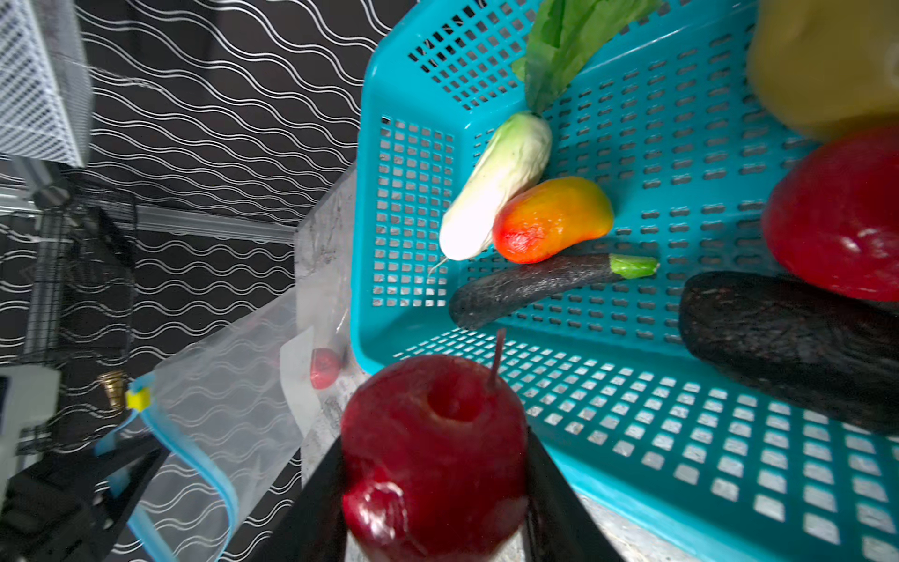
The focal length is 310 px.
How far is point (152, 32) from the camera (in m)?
0.34
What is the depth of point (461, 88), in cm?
29.1
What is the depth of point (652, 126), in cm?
20.6
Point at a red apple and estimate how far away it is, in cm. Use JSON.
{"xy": [427, 413], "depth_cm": 8.0}
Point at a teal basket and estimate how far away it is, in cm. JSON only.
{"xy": [404, 195], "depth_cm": 30.5}
